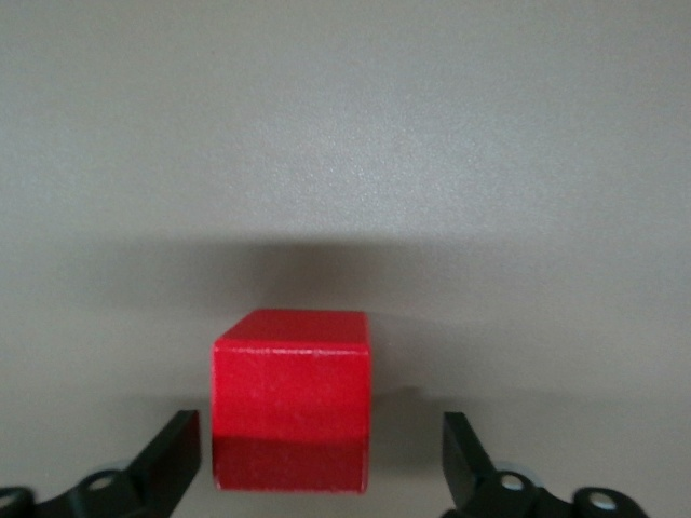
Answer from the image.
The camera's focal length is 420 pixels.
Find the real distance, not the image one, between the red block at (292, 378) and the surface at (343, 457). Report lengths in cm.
2.9 cm

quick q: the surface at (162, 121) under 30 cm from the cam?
yep

